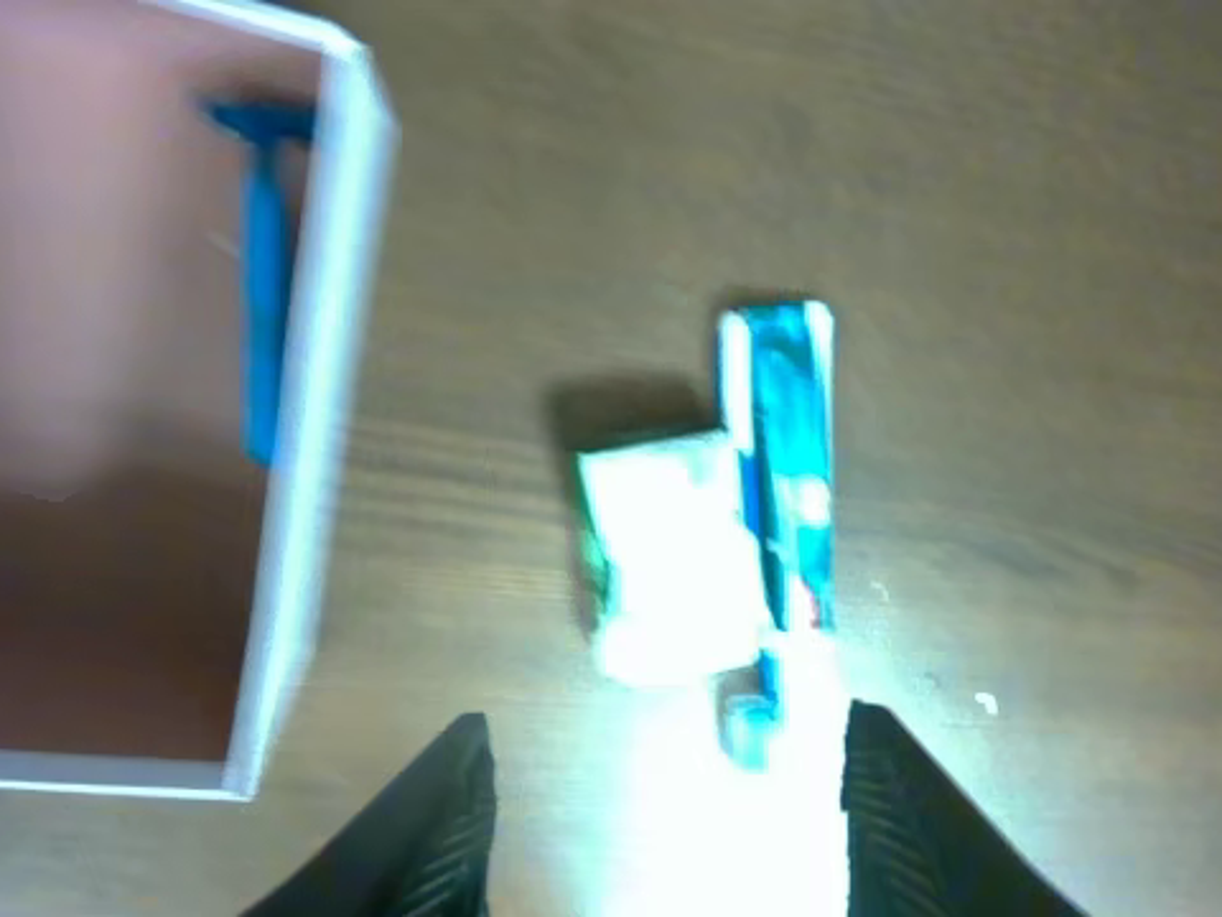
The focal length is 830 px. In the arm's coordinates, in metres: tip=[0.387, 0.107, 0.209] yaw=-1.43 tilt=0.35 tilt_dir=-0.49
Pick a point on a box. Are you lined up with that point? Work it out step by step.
Box: pixel (77, 556)
Where the gripper would land: (521, 465)
Offset right in the image ≈ -0.149 m
Offset up in the image ≈ -0.026 m
Image right, in the arm's axes = (cos(yaw), sin(yaw)) = (cos(-1.43), sin(-1.43)) = (0.140, -0.990)
Image up, in the arm's axes = (-sin(yaw), cos(yaw)) = (0.990, 0.140)
Move = offset right · image right + offset up · image up = -0.149 · (0.140, -0.990) + (-0.026) · (0.990, 0.140) = (-0.047, 0.144) m
Target = tip + move = (0.387, 0.107) + (-0.047, 0.144) = (0.340, 0.251) m
Distance to move = √((-0.047)² + 0.144²) = 0.151 m
Lined up (within 0.02 m)? 0.151 ≥ 0.02, so no
